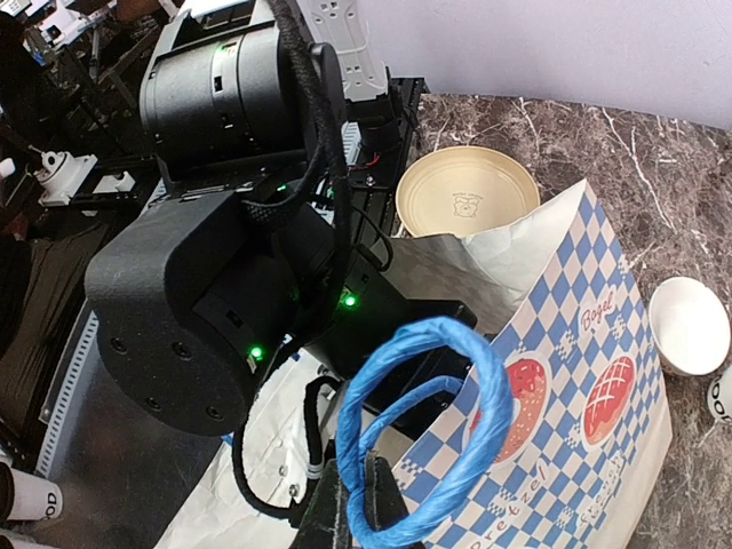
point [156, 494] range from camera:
40.9 cm
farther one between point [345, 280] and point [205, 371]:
point [345, 280]
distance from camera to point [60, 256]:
70.9 cm
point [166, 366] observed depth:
10.2 cm
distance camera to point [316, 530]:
6.2 cm
